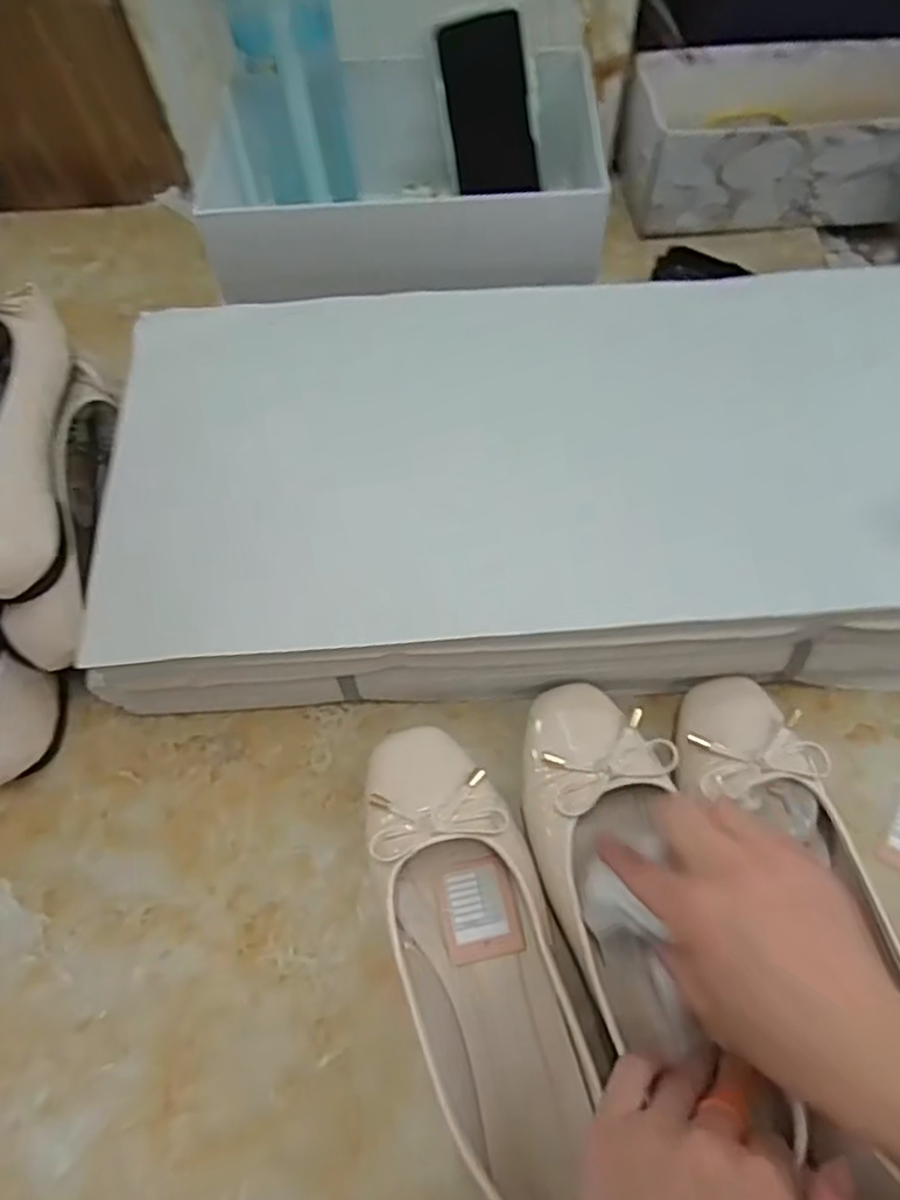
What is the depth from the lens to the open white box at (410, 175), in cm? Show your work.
Edge pixels: (198, 198), (606, 172)
Physical size across the view ≈ 32.9 cm
Size in the image = √((606 − 198)² + (198 − 172)²) = 409 px
Focal length ≈ 740 px
Distance from the camera = focal length × physical size ÷ size in the image = 740 × 32.9 ÷ 409 = 59.5 cm
